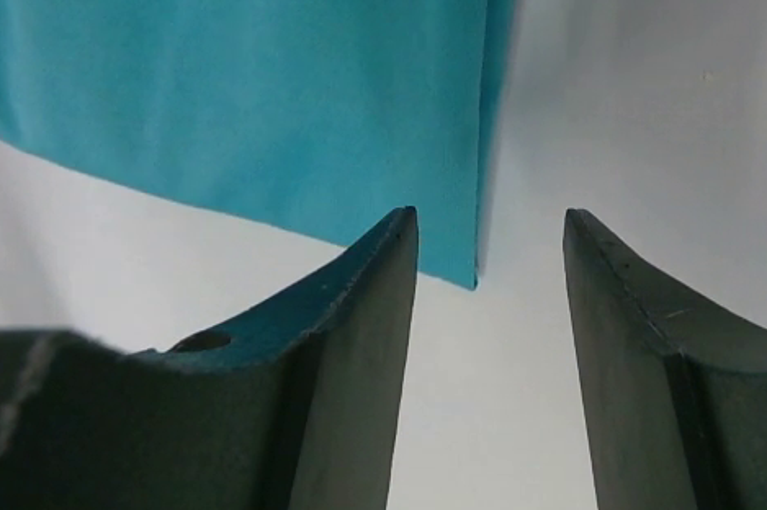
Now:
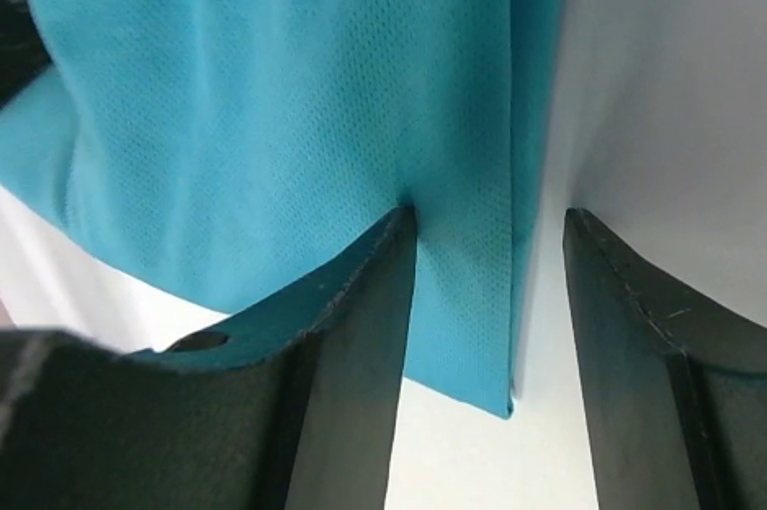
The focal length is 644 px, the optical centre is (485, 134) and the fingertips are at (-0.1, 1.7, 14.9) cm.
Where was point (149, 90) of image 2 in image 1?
out of view
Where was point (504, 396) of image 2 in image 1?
[470, 271]
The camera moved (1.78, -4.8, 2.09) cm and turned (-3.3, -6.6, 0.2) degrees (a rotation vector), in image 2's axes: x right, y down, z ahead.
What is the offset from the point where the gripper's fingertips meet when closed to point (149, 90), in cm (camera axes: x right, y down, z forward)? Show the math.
In image 1: out of view, so can't triangulate
Depth by eye ≈ 17.1 cm
Right of the camera = (x - centre x) × depth / focal length = (149 - 485) × 17.1 / 644 = -8.9 cm
Down from the camera = (y - centre y) × depth / focal length = (90 - 134) × 17.1 / 644 = -1.2 cm
Offset = (right, down, depth) - fingertips = (-8.9, -1.2, 17.1) - (-0.1, 1.7, 14.9) = (-8.8, -2.9, 2.2) cm
Between the fingers? no
